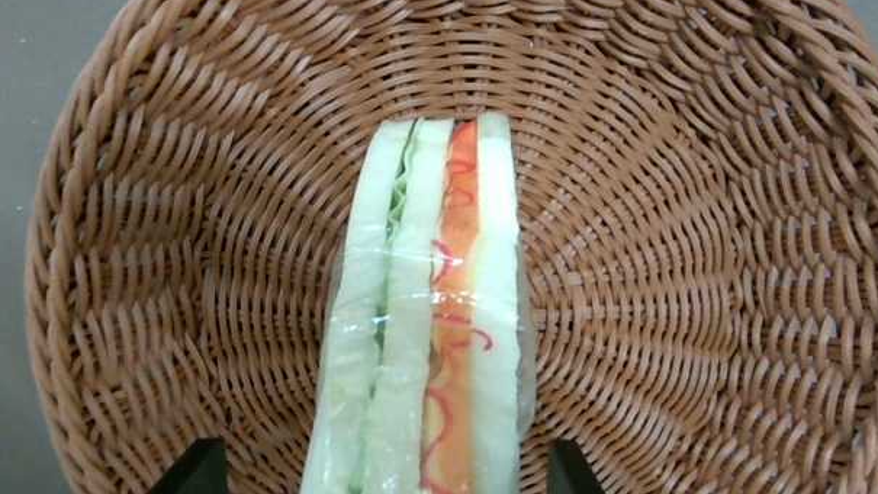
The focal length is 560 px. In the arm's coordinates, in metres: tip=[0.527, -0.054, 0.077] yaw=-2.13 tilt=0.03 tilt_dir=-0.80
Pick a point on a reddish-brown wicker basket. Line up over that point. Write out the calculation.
Reddish-brown wicker basket: at (692, 92)
Where the gripper would land: (391, 450)
Offset right in the picture ≈ 0.108 m
Offset up in the picture ≈ 0.110 m
Picture right, in the arm's axes = (cos(yaw), sin(yaw)) = (cos(-2.13), sin(-2.13)) = (-0.531, -0.848)
Picture up, in the arm's axes = (-sin(yaw), cos(yaw)) = (0.848, -0.531)
Move = offset right × picture right + offset up × picture up = 0.108 × (-0.531, -0.848) + 0.110 × (0.848, -0.531) = (0.036, -0.150) m
New position = tip + move = (0.527, -0.054) + (0.036, -0.150) = (0.563, -0.204) m
Length of the move = √(0.036² + (-0.150)²) = 0.154 m
Lined up already (within 0.02 m)? 0.154 ≥ 0.02, so no
